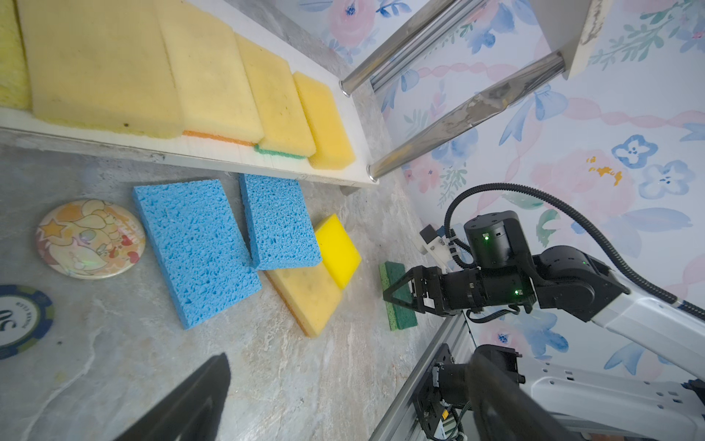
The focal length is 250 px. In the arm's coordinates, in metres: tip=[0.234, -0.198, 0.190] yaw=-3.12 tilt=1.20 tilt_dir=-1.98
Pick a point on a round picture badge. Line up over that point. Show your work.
Round picture badge: pixel (90, 238)
Spot straight below the gripper: (179, 382)
Error right in the image: about -0.088 m
Error up in the image: about 0.085 m
Image right, in the arm's axes = (cos(yaw), sin(yaw)) = (cos(-3.12), sin(-3.12)) = (-1.000, -0.022)
Image up, in the arm's axes = (-sin(yaw), cos(yaw)) = (0.022, -1.000)
Move = error right * image right + error up * image up = -0.088 * (-1.000, -0.022) + 0.085 * (0.022, -1.000) = (0.090, -0.083) m
Target = tip + move = (0.234, -0.198) + (0.090, -0.083) = (0.324, -0.281) m
Distance to move = sqrt(0.090^2 + (-0.083)^2) = 0.122 m
Lined up to begin with (within 0.02 m)? 0.122 >= 0.02, so no
